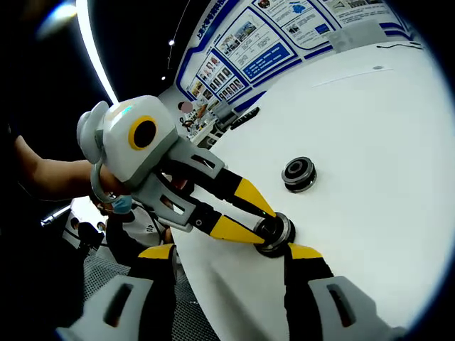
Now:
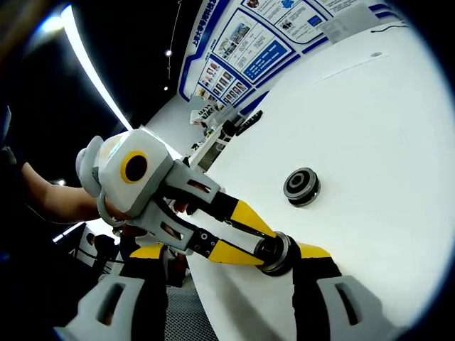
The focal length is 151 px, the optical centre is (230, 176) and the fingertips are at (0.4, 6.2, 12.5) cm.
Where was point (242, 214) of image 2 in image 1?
[245, 191]
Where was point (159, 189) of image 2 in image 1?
[160, 163]
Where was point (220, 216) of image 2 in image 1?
[220, 194]
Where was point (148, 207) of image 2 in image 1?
[147, 179]
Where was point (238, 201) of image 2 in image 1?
[242, 179]
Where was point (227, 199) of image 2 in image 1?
[231, 176]
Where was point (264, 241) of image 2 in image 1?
[264, 221]
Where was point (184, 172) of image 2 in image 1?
[188, 147]
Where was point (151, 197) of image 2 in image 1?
[152, 169]
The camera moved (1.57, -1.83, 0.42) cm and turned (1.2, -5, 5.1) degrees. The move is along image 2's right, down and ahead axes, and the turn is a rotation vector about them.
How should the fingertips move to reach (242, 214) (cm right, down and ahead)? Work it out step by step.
Same point in image 1: (245, 191)
Lens distortion: small
Without the rotation = (245, 191) rotated by (-1.2, 5, -5.1) degrees = (260, 192)
Disparity in y = 192 - 214 = -22 px
Pixels from centre = 192 - 176 = 16 px
Depth = (focal length * move down - pixels from centre * move ahead) / disparity = (151 * (-1.83) - 16 * 0.42) / (-22) = (-276.33 - 6.72) / (-22) = -283.05 / (-22) = 12.9 cm
Right of the camera = (x - centre x) * depth / focal length = (242 - 230) * 12.9 / 151 = 1.0 cm
Down from the camera = (y - centre y) * depth / focal length = (214 - 176) * 12.9 / 151 = 3.2 cm
Offset = (right, down, depth) - fingertips = (1.0, 3.2, 12.9) - (0.4, 6.2, 12.5) = (0.6, -3.0, 0.4) cm
Between the fingers? no
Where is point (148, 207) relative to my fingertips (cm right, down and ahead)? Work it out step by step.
Same point in image 1: (147, 179)
Lens distortion: too large to triangulate
Depth: about 13.3 cm
Right of the camera: about -8.2 cm
Down from the camera: about 3.1 cm
Offset = (right, down, depth) - fingertips = (-8.2, 3.1, 13.3) - (0.4, 6.2, 12.5) = (-8.6, -3.1, 0.8) cm
Between the fingers? no
